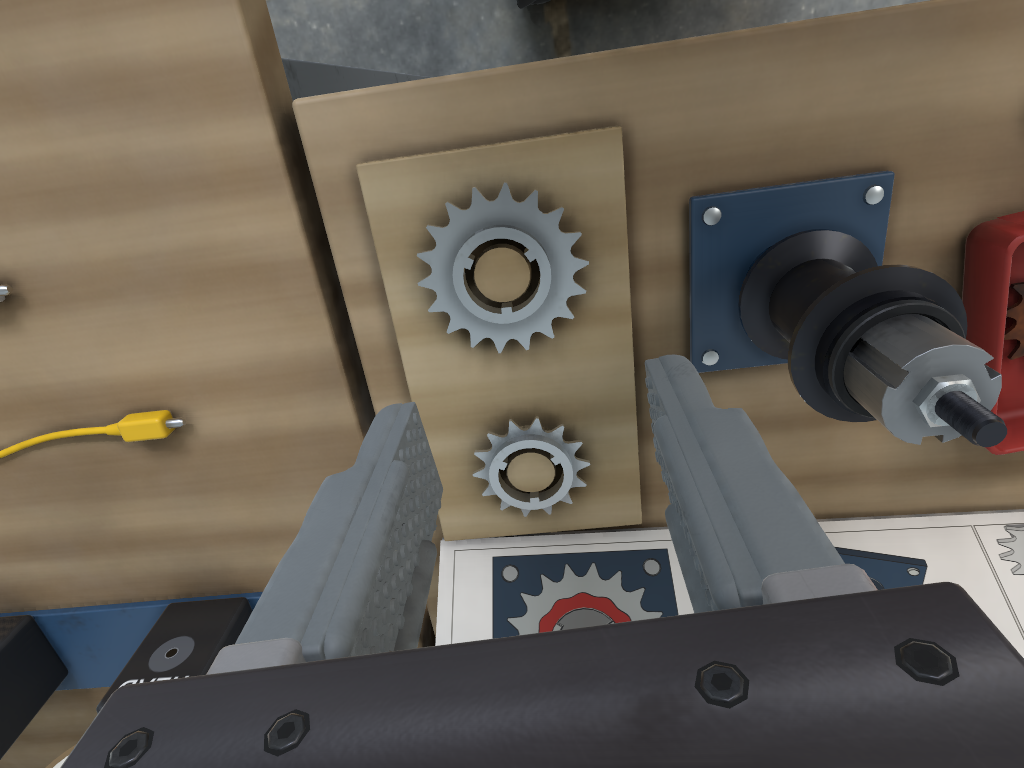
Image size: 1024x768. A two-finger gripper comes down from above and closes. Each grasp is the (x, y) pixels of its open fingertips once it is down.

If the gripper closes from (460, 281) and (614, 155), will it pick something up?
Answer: No

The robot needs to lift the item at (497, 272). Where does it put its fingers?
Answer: [[408, 254], [596, 278]]

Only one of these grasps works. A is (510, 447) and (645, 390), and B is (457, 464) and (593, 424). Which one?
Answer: B

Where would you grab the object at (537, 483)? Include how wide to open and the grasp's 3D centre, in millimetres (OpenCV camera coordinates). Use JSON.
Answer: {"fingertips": [[454, 454], [605, 452]], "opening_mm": 84, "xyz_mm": [10, 38, 330]}

